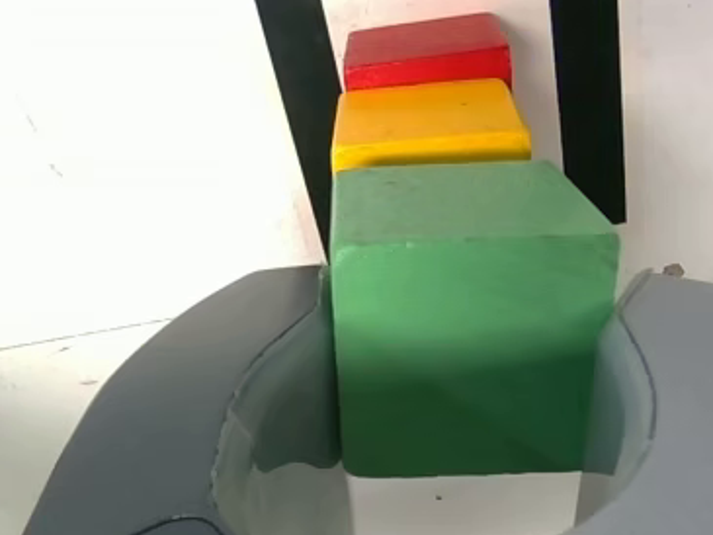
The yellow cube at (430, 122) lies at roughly 164 millimeters from the camera.
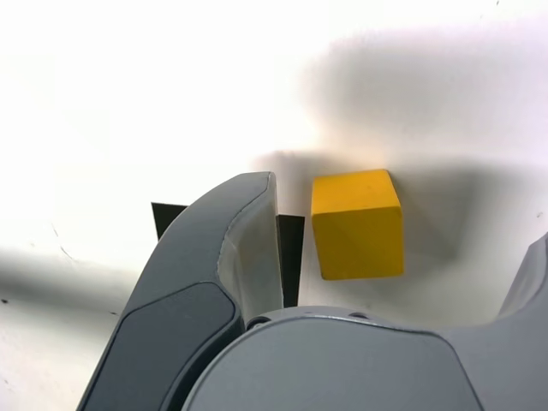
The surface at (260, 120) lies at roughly 174 millimeters from the camera.
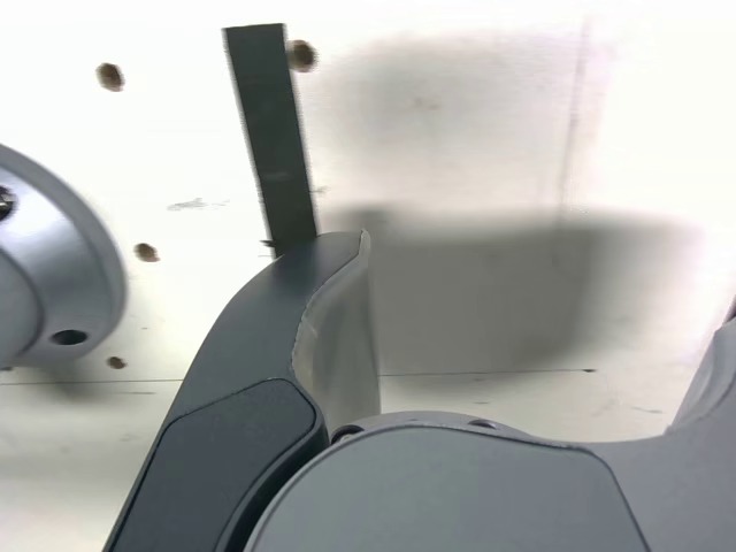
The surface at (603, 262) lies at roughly 178 millimeters from the camera.
